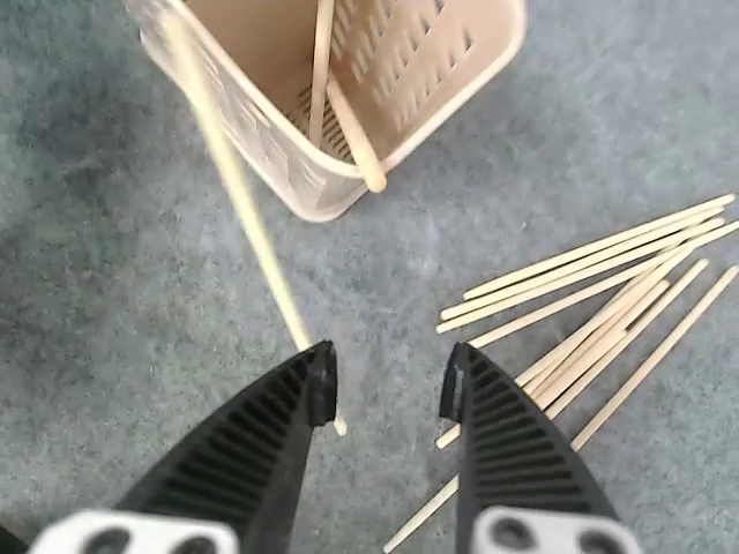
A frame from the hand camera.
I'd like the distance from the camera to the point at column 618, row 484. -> 33.2 cm
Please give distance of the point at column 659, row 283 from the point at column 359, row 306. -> 19.4 cm
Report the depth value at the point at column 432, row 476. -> 30.9 cm
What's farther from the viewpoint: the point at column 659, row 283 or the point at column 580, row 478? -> the point at column 659, row 283
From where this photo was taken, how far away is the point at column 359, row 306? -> 30.2 cm
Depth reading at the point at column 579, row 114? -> 32.8 cm
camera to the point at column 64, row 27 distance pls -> 27.3 cm
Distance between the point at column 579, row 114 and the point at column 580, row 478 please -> 29.1 cm
